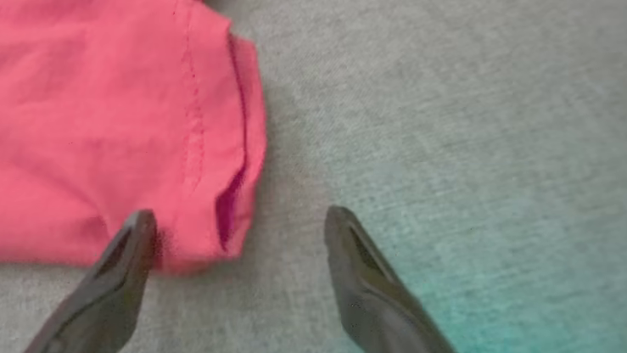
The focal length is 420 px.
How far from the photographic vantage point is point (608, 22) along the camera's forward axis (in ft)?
0.44

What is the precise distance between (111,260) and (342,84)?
0.268 feet

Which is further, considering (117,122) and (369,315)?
(117,122)

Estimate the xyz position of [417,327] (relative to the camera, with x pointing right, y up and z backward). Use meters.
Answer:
(0.017, -0.025, -0.074)

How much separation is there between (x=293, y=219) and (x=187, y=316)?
0.112 ft

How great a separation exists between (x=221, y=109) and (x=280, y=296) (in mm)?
51

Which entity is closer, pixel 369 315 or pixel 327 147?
pixel 369 315

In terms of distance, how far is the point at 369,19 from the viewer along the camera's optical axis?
0.14 meters

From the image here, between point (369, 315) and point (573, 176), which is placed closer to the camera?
point (369, 315)

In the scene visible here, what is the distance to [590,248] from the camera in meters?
0.10

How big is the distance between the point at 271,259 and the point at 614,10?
0.12 meters

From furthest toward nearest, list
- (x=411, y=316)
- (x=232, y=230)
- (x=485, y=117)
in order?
(x=485, y=117) > (x=232, y=230) > (x=411, y=316)

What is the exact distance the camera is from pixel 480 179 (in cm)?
10.8

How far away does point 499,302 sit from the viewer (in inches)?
3.64

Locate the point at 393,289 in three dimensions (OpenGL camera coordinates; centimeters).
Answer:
(1.4, -2.1, -8.0)

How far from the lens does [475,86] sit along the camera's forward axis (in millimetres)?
124

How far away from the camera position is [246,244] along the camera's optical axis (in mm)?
102

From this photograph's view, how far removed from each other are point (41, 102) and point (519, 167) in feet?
0.45

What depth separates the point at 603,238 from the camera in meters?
0.10

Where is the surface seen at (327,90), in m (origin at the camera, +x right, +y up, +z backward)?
(0.004, 0.025, -0.127)

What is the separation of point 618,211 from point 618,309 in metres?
0.02

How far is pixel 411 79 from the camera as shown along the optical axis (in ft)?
0.42

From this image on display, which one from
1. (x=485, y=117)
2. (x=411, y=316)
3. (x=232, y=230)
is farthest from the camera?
(x=485, y=117)
